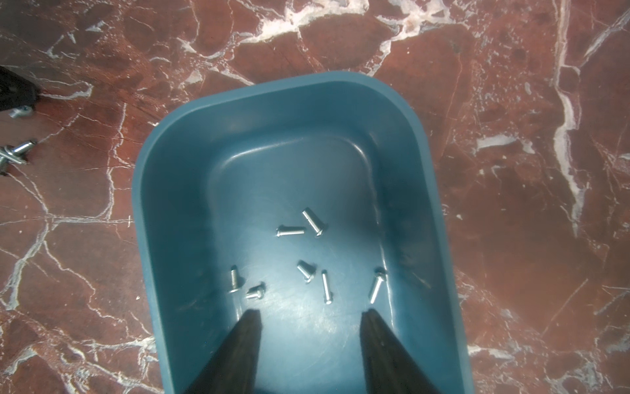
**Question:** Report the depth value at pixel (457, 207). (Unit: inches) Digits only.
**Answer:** 7.4

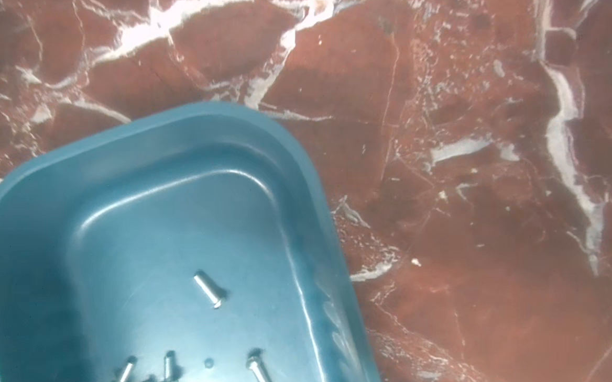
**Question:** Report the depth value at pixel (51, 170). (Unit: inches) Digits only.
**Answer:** 5.8

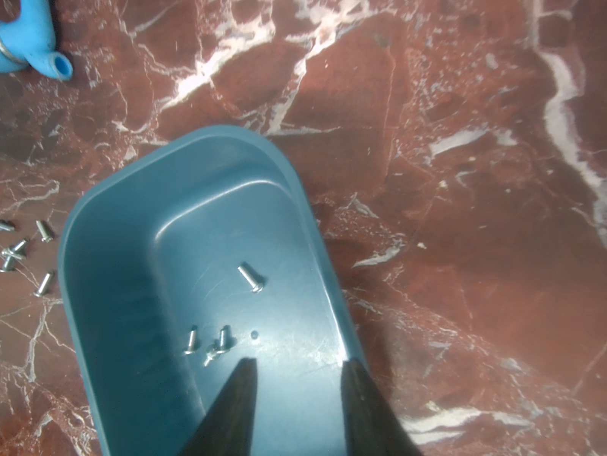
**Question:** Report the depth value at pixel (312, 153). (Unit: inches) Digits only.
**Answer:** 7.5

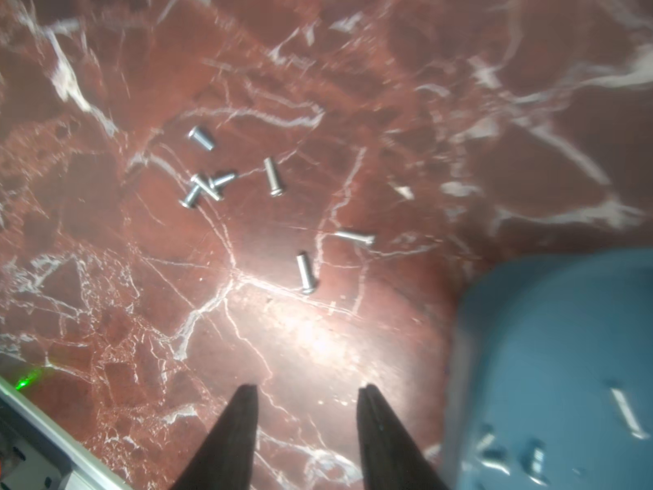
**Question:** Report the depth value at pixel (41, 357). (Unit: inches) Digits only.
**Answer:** 8.6

